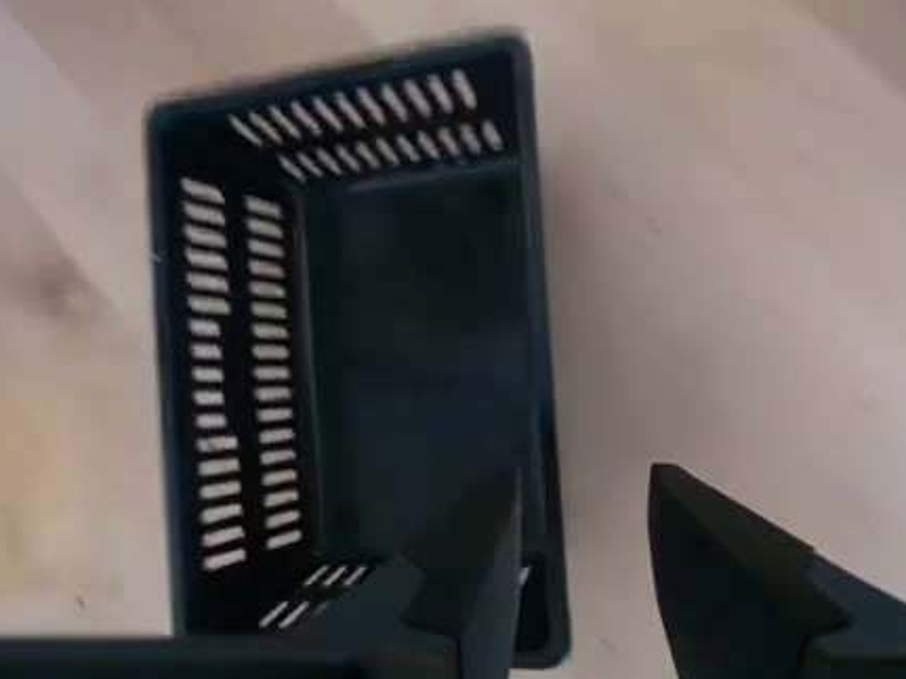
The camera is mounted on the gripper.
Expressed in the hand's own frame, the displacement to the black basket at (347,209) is 73 millimetres left, 24 millimetres up and 151 millimetres forward.
